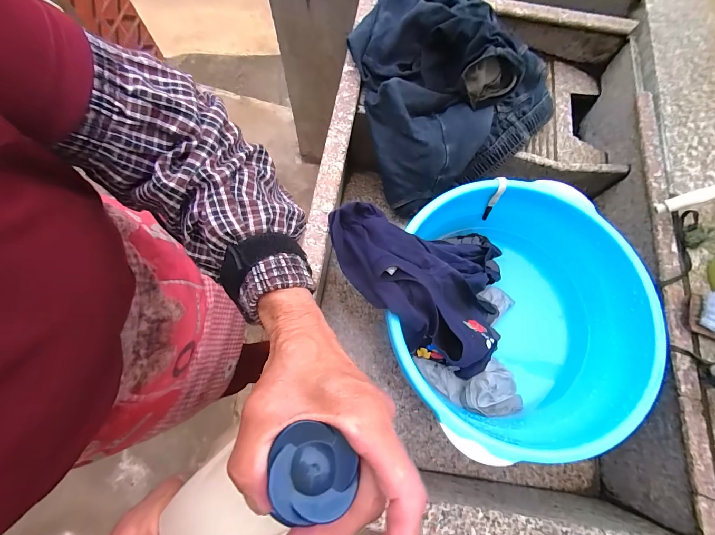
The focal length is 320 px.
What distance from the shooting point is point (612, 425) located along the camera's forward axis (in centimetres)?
46.0

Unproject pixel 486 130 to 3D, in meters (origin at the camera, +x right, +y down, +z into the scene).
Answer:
(0.237, -0.251, 0.588)

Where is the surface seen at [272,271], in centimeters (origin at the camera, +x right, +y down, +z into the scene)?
(-5.5, 0.3, 20.6)

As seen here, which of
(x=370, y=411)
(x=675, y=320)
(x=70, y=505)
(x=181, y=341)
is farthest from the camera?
(x=70, y=505)

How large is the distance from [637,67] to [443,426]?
2.767 ft

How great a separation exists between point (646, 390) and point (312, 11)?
3.508 feet

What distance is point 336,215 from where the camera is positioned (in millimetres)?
487

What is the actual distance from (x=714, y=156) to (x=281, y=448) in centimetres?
87.7

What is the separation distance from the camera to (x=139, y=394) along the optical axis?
333 mm

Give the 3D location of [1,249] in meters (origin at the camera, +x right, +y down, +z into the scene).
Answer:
(-0.168, -0.008, 0.151)

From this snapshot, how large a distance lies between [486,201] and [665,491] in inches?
20.30

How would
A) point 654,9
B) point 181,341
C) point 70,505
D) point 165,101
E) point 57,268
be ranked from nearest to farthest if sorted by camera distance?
point 57,268, point 165,101, point 181,341, point 654,9, point 70,505

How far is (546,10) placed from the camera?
2.278 ft

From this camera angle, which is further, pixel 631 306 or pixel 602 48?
pixel 602 48

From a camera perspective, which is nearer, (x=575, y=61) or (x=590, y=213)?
(x=590, y=213)

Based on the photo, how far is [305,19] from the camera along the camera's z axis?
0.863 meters

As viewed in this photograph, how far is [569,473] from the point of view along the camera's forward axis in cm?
59.4

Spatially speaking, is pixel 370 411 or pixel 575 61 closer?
pixel 370 411

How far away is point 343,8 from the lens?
30.99 inches

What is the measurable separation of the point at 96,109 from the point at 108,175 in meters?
0.045

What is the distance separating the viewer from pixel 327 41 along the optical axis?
0.889 m

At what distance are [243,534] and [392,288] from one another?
0.323 m

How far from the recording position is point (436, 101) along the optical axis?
597 mm
